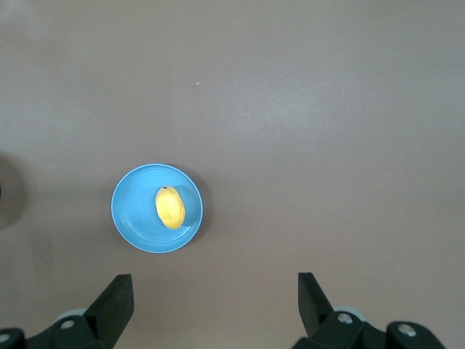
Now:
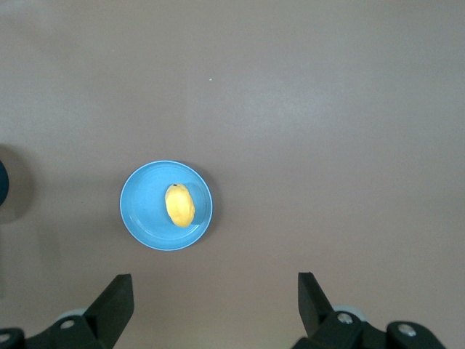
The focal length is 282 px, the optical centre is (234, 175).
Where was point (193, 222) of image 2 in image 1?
[184, 224]
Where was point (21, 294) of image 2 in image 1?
[15, 301]
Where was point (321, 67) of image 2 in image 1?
[306, 69]
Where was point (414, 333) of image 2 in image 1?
on the gripper
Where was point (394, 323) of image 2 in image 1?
on the gripper
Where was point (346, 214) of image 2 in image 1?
[335, 213]
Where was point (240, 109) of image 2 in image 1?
[227, 111]
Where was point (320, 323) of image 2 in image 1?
on the gripper
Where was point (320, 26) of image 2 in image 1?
[303, 29]
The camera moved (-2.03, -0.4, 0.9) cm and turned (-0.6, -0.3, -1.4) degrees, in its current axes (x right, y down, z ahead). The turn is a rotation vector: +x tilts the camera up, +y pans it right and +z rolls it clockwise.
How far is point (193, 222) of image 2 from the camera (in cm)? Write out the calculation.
Match in image 1: (184, 224)
Lens distortion: small
With the camera's turn undone = (184, 224) rotated by (0.6, 0.3, 1.4) degrees = (184, 220)
Parallax in x = 184 - 193 = -9 px, too small to triangulate
Depth ≈ 61.0 cm
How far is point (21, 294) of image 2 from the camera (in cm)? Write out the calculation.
Match in image 1: (15, 301)
Lens distortion: small
With the camera's turn undone = (15, 301) rotated by (0.6, 0.3, 1.4) degrees = (15, 292)
Parallax in x = 15 - 21 = -6 px, too small to triangulate
Depth ≈ 64.7 cm
